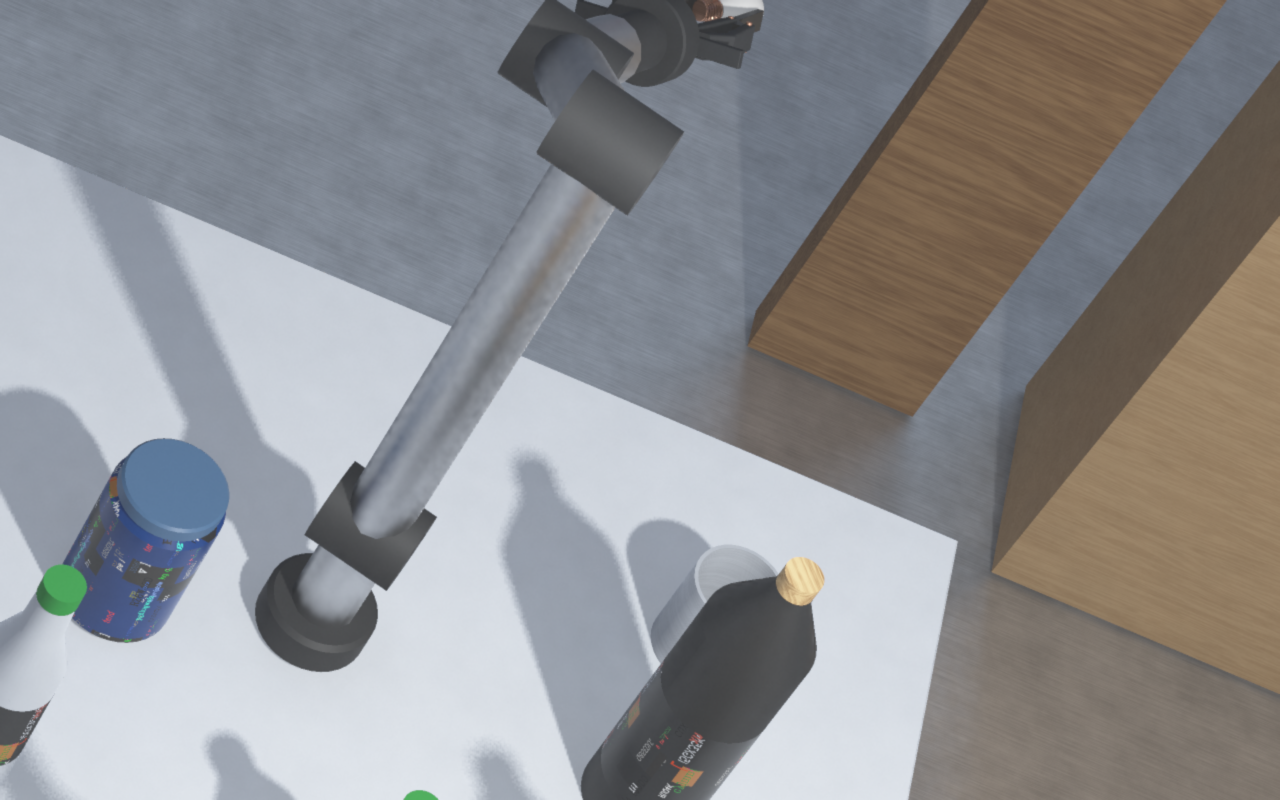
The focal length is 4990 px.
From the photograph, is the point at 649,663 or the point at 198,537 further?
the point at 649,663

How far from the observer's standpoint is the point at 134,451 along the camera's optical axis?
11.525 ft

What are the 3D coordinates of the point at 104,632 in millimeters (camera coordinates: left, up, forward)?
(385, -167, 3583)

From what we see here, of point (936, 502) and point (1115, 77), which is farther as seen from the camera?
point (936, 502)

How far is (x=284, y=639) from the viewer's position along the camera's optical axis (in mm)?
3629

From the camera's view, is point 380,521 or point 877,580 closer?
point 380,521

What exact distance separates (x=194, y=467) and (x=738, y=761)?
449 millimetres

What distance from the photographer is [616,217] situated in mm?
5092

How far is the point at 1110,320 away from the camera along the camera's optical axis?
4965 millimetres

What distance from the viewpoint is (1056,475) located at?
492.3 cm

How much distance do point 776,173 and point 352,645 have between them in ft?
5.480

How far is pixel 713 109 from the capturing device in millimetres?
5234

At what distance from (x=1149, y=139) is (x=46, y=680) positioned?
2350mm

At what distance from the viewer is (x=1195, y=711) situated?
197.39 inches

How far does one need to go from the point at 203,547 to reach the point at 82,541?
97 millimetres

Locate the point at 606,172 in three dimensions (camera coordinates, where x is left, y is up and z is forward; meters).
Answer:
(0.021, 0.145, 3.183)

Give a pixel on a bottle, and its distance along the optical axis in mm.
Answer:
[712,691], 3522 mm

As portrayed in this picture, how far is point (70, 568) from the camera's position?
3.332 meters
